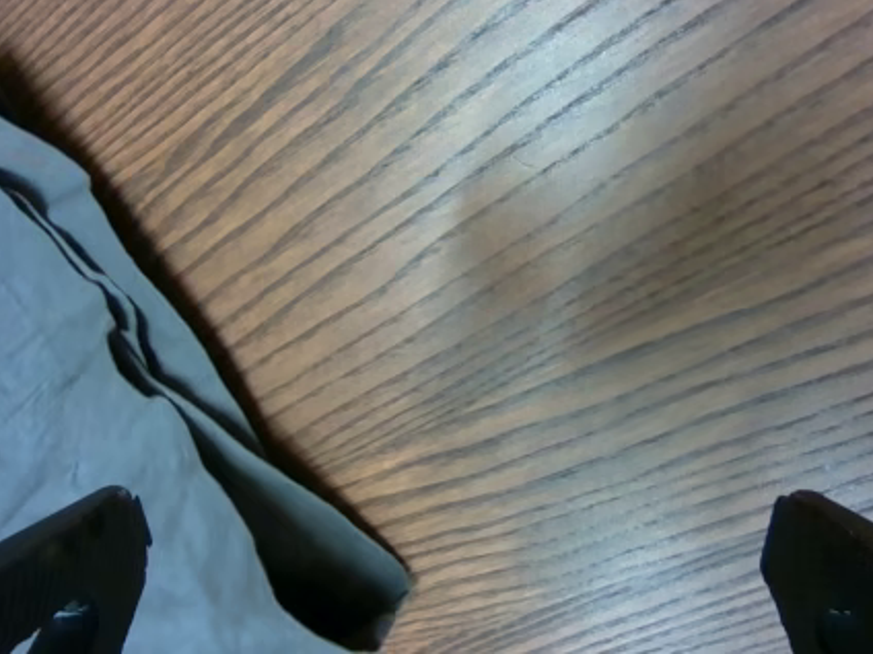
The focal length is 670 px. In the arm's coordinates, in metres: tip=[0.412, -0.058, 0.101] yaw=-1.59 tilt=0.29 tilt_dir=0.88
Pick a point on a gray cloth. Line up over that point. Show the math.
Gray cloth: pixel (11, 379)
Spot straight below the gripper: (540, 311)
Offset right in the picture ≈ -0.202 m
Offset up in the picture ≈ -0.044 m
Picture right, in the arm's axes = (cos(yaw), sin(yaw)) = (cos(-1.59), sin(-1.59)) = (-0.019, -1.000)
Picture up, in the arm's axes = (-sin(yaw), cos(yaw)) = (1.000, -0.019)
Move = offset right · picture right + offset up · picture up = -0.202 · (-0.019, -1.000) + (-0.044) · (1.000, -0.019) = (-0.040, 0.203) m
Goal = tip + move = (0.412, -0.058) + (-0.040, 0.203) = (0.372, 0.145) m
Distance to move = √((-0.040)² + 0.203²) = 0.207 m
Already lined up (within 0.02 m)? 0.207 ≥ 0.02, so no
